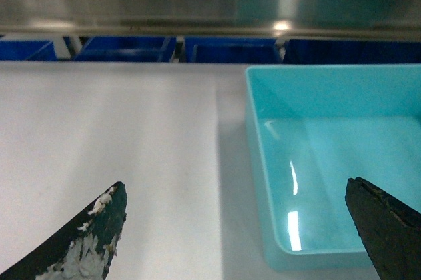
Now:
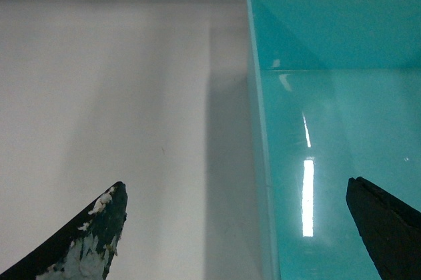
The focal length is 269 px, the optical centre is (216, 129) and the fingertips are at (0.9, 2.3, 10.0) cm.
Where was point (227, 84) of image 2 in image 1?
[229, 128]
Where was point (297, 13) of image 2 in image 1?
[282, 81]
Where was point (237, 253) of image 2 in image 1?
[245, 243]
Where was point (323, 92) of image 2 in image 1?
[300, 133]
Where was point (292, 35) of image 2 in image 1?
[278, 96]
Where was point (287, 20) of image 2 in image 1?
[274, 86]
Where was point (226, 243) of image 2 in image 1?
[236, 236]
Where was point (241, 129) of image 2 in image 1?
[243, 158]
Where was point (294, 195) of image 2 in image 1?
[286, 201]
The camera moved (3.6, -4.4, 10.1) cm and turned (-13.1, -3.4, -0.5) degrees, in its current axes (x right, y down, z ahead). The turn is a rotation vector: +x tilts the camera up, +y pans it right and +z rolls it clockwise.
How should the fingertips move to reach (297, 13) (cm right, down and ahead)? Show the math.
Match in image 1: (282, 81)
Lens distortion: small
Corrected for the turn = (282, 81) rotated by (13.1, 3.4, 0.5) degrees = (305, 13)
Shift in x = 305 − 297 = 8 px, too small to triangulate
Depth by eye ≈ 24.1 cm
Right of the camera = (x − centre x) × depth / focal length = (297 − 216) × 24.1 / 269 = 7.3 cm
Down from the camera = (y − centre y) × depth / focal length = (13 − 129) × 24.1 / 269 = -10.4 cm
From the fingertips = (right, down, depth) − fingertips = (7.3, -10.4, 24.1) − (0.9, 2.3, 10.0) = (6.4, -12.7, 14.1) cm
Between the fingers? no
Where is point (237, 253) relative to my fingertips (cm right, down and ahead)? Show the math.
Match in image 1: (245, 243)
Lens distortion: small
Corrected for the turn = (245, 243) rotated by (13.1, 3.4, 0.5) degrees = (258, 177)
Shift in y = 177 − 253 = -76 px
Pixels from centre = 177 − 129 = 48 px
Depth = (focal length × move down − pixels from centre × move ahead) / shift = (269 × (-4.4) − 48 × 10.1) / (-76) = (-1183.6 − 484.8) / (-76) = -1668.4 / (-76) = 22.0 cm
Right of the camera = (x − centre x) × depth / focal length = (237 − 216) × 22.0 / 269 = 1.7 cm
Down from the camera = (y − centre y) × depth / focal length = (253 − 129) × 22.0 / 269 = 10.1 cm
From the fingertips = (right, down, depth) − fingertips = (1.7, 10.1, 22.0) − (0.9, 2.3, 10.0) = (0.8, 7.8, 12.0) cm
Between the fingers? no
